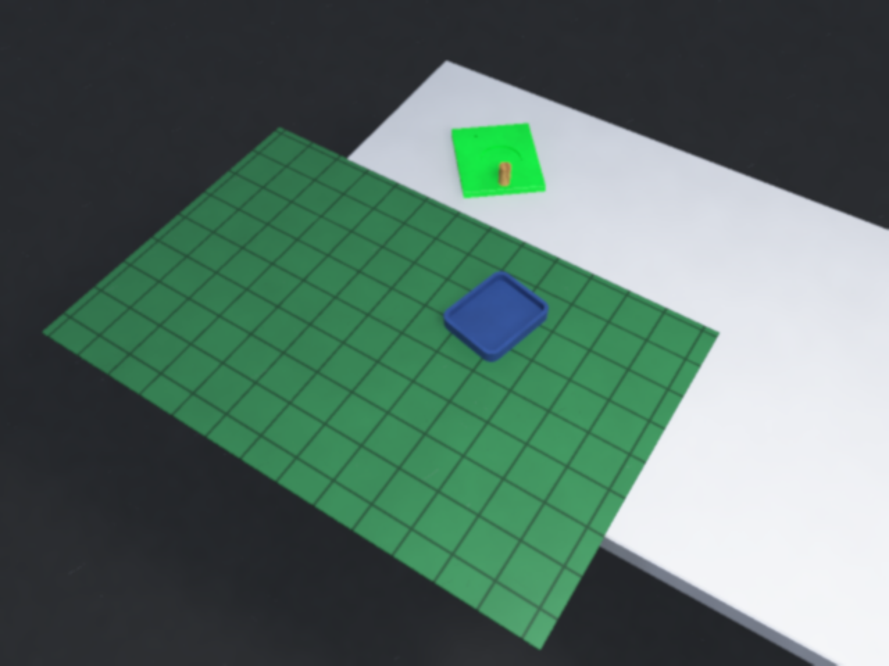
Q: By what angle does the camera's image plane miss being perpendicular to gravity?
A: 36 deg
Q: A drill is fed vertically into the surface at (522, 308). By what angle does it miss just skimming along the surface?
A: 90 deg
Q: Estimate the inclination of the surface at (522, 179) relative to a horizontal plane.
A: 1 deg
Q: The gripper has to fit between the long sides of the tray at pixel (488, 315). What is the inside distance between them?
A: 6.7 cm
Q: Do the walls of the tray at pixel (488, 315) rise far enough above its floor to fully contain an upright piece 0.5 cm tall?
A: yes
